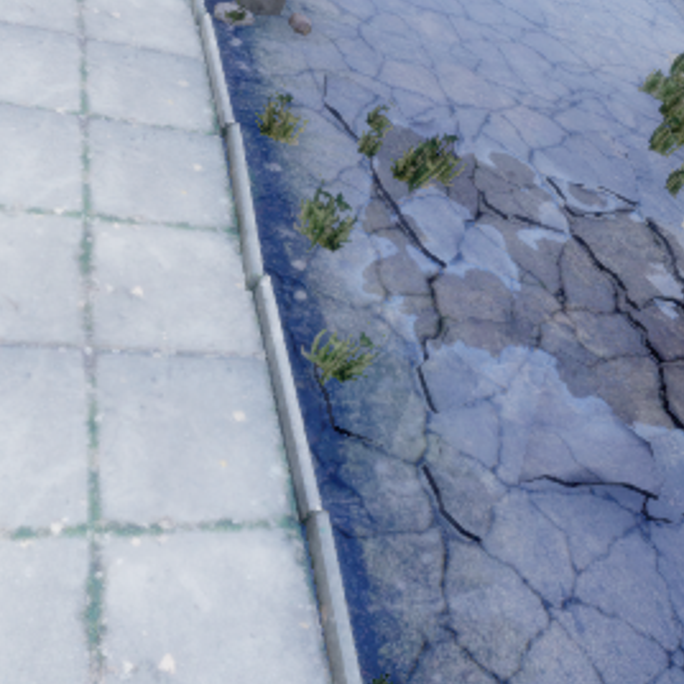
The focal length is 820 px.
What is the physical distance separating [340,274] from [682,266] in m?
3.25

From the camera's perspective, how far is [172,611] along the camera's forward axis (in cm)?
372

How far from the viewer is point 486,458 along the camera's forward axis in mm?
4971

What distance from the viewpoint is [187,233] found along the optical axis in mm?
5129

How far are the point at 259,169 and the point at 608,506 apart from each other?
3.15 meters

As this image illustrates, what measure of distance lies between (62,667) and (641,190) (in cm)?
653

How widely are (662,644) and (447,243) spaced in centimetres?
279

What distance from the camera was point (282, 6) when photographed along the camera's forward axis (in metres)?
7.29

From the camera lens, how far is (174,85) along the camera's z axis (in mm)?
6044

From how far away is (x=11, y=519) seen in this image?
3.66m

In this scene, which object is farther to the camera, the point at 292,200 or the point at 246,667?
the point at 292,200

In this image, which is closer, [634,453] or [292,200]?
[634,453]

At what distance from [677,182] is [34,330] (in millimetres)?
6137

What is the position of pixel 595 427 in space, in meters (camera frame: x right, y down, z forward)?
(1.56, 0.48, 5.34)

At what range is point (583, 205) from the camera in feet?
23.5

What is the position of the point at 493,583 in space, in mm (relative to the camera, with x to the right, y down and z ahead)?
(758, 1177, 4476)

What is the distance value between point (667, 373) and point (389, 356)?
7.38 ft

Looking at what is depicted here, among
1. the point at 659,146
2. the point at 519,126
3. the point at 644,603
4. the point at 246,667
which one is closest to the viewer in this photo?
the point at 246,667

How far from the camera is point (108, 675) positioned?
3471mm

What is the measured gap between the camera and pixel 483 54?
27.8 feet

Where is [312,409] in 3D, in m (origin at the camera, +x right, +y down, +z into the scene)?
(-0.17, 0.34, 4.68)

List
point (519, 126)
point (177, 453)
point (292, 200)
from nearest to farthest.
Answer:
point (177, 453) → point (292, 200) → point (519, 126)

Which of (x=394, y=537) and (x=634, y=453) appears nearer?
(x=394, y=537)
